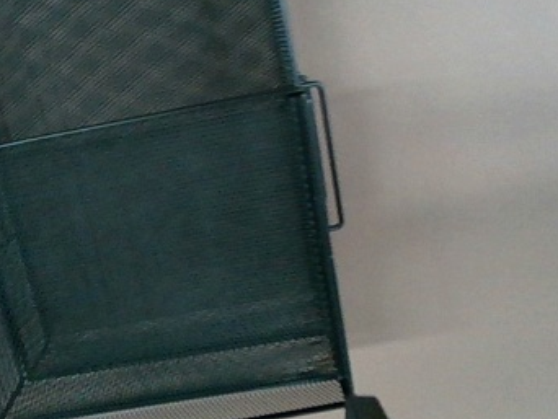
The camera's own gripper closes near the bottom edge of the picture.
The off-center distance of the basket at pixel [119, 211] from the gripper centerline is 5.7 cm to the left.
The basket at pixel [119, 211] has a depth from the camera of 52.0 cm.
